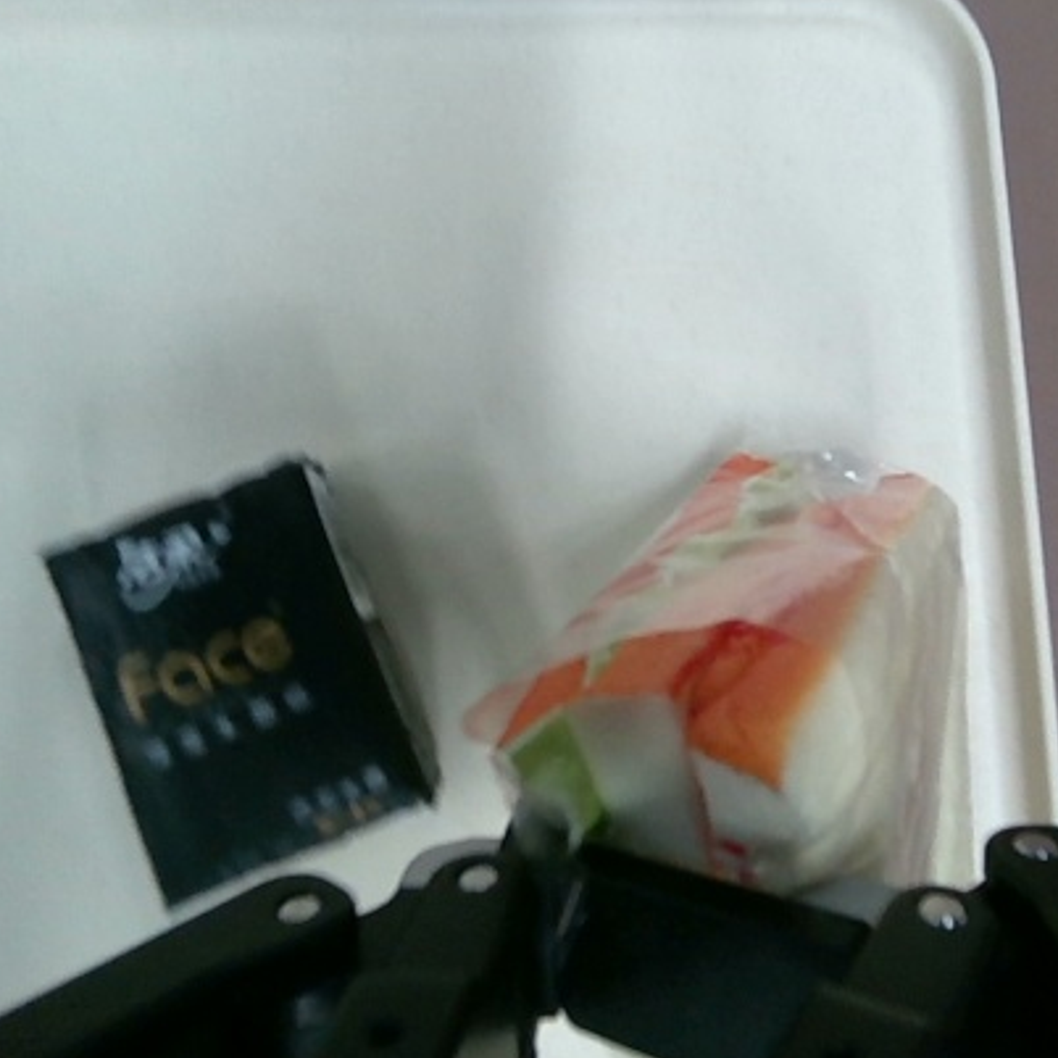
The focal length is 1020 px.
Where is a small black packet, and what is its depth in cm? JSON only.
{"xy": [267, 730], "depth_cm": 19.1}
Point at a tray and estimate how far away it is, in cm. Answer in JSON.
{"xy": [506, 230], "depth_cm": 23.7}
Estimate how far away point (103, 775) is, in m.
0.21
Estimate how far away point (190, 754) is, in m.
0.19
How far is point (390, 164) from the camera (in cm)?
23.6
